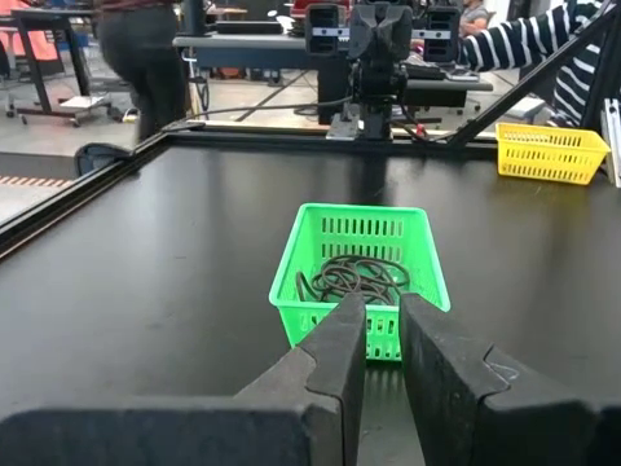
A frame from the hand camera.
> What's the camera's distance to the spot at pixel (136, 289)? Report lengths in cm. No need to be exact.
37 centimetres
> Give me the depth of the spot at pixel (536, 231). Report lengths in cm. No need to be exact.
44 centimetres
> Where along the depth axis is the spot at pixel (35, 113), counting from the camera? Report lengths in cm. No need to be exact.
400 centimetres
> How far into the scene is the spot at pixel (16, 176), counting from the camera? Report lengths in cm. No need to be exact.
291 centimetres
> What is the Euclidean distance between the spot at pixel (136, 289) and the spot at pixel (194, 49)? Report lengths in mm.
928 millimetres
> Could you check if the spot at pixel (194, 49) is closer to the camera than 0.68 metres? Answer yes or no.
No
